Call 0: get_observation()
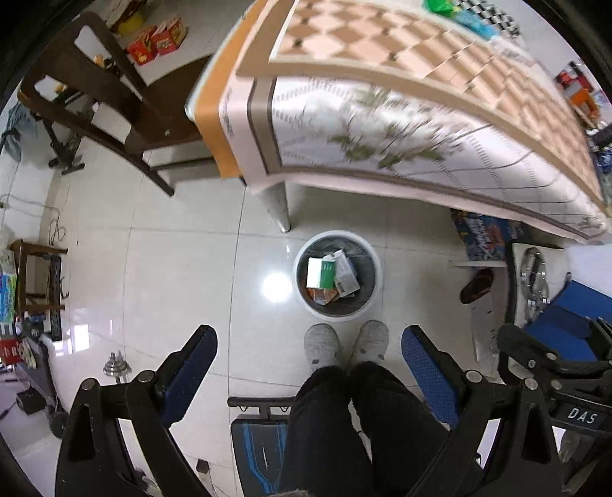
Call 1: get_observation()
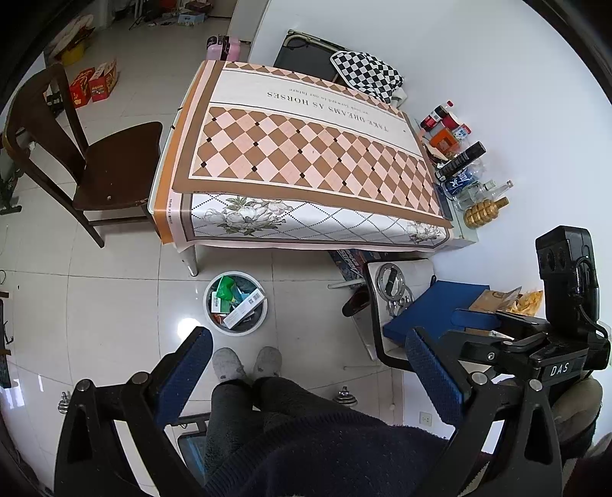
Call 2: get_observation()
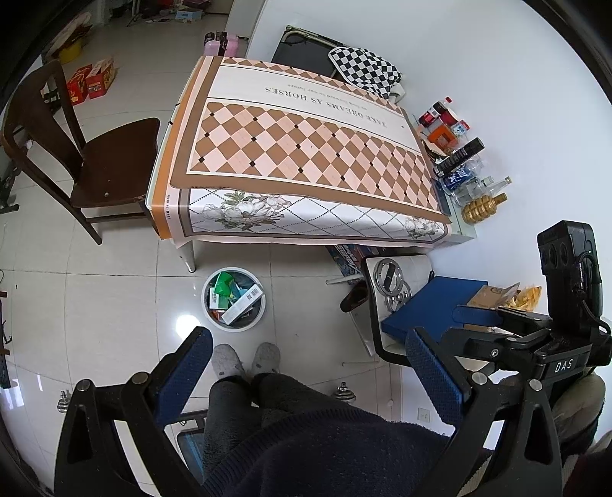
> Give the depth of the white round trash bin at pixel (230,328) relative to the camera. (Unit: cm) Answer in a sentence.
The distance from the camera to the white round trash bin at pixel (230,328) is 83.1 cm.
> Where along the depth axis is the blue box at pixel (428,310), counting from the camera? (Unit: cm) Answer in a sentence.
The depth of the blue box at pixel (428,310) is 79.3 cm.
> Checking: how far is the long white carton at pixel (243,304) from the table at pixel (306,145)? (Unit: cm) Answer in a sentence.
Measured point to point, the long white carton at pixel (243,304) and the table at pixel (306,145) are 61.1 cm apart.
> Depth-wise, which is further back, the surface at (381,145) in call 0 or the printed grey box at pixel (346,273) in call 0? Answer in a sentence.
Of the surface at (381,145) in call 0 and the printed grey box at pixel (346,273) in call 0, the one with the larger depth is the printed grey box at pixel (346,273) in call 0.
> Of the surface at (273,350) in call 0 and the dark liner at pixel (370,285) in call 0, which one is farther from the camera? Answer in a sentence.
Of the dark liner at pixel (370,285) in call 0 and the surface at (273,350) in call 0, the camera is farther from the surface at (273,350) in call 0.
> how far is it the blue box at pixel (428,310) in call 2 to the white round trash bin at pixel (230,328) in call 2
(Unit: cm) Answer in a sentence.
The straight-line distance between the blue box at pixel (428,310) in call 2 and the white round trash bin at pixel (230,328) in call 2 is 76.0 cm.
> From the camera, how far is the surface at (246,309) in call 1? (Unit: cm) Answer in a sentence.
The camera sees the surface at (246,309) in call 1 at a depth of 86.9 cm.
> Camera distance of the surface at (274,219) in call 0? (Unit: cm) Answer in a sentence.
The depth of the surface at (274,219) in call 0 is 69.5 cm.
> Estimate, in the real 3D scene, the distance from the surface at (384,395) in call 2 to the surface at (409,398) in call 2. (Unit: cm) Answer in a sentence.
The surface at (384,395) in call 2 and the surface at (409,398) in call 2 sit about 19.3 cm from each other.
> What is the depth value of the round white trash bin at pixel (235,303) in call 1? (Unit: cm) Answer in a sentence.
The z-distance from the camera to the round white trash bin at pixel (235,303) in call 1 is 88.5 cm.
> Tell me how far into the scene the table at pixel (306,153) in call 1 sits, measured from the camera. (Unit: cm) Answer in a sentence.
The scene depth at the table at pixel (306,153) in call 1 is 57.8 cm.
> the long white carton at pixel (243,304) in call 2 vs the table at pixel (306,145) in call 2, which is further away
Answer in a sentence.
Comparing how far the long white carton at pixel (243,304) in call 2 and the table at pixel (306,145) in call 2 are from the camera, the farther is the long white carton.
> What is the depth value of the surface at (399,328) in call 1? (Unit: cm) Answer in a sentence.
The surface at (399,328) in call 1 is at a depth of 80.4 cm.
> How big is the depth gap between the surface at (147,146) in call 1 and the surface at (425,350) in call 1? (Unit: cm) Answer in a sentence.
From the viewpoint, the surface at (147,146) in call 1 is farther than the surface at (425,350) in call 1 by approximately 62.7 cm.
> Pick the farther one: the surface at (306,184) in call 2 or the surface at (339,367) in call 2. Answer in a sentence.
Comparing how far the surface at (306,184) in call 2 and the surface at (339,367) in call 2 are from the camera, the farther is the surface at (339,367) in call 2.
